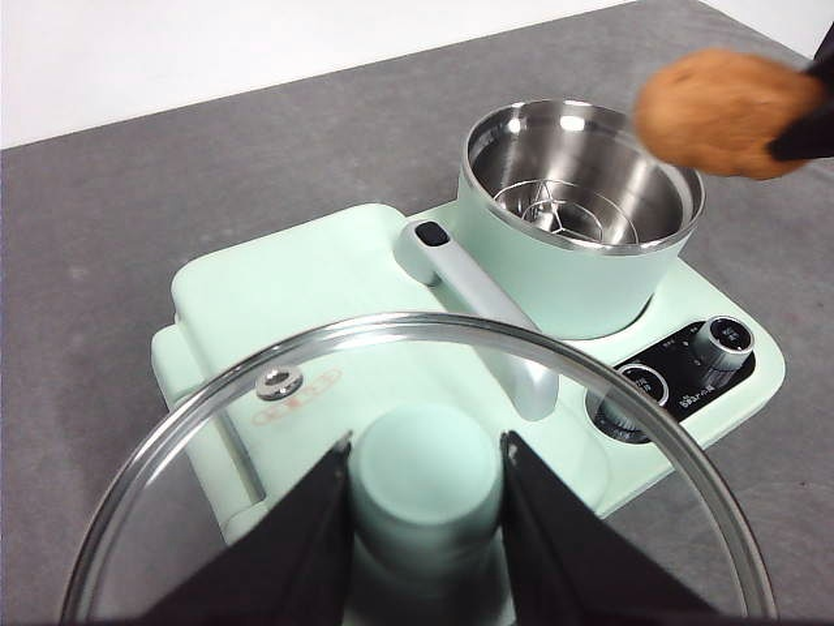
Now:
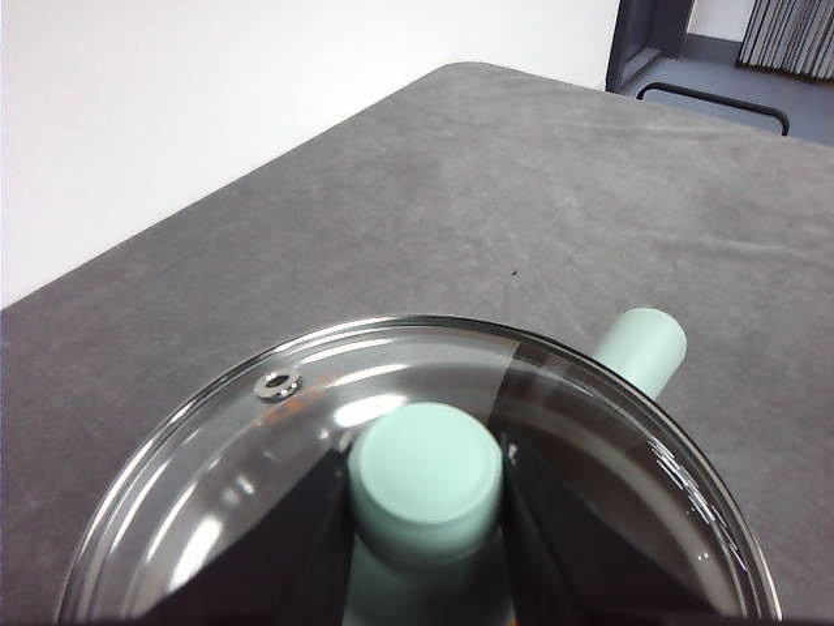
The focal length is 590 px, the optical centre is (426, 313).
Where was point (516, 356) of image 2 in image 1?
moved
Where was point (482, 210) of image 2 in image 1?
hidden
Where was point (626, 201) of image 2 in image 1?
hidden
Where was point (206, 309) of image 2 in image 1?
[455, 104]
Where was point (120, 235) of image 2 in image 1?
[410, 48]
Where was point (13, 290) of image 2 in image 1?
[347, 60]
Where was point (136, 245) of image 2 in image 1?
[417, 57]
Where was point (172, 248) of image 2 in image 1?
[439, 65]
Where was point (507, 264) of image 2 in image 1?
hidden
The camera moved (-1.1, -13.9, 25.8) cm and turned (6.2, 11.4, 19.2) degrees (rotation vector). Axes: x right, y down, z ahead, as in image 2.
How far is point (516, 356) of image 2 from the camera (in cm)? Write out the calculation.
In image 1: it moved, so can't triangulate
Depth by eye ≈ 19.0 cm
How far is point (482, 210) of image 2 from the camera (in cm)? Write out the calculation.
In image 1: hidden, so can't triangulate
Depth by eye ≈ 53.0 cm
